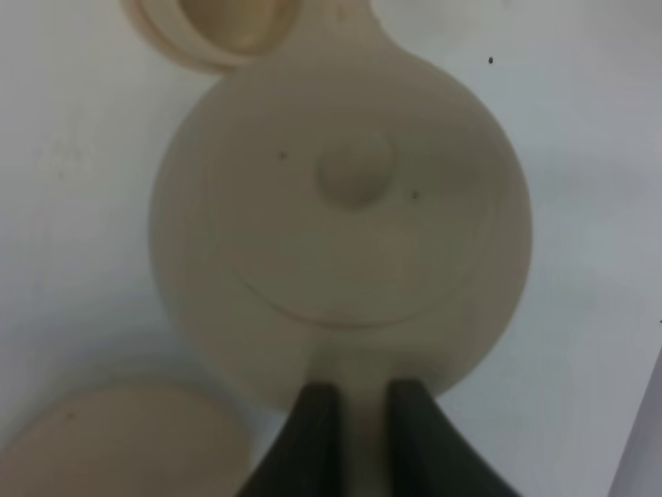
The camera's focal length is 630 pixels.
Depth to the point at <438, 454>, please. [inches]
Looks like 3.5 in.
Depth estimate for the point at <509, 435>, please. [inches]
Around 15.5 in.
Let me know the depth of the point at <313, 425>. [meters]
0.097 m.
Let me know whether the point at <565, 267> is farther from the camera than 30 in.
Nope
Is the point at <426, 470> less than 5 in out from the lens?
Yep
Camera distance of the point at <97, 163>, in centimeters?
Roughly 24.1 cm from the viewpoint.
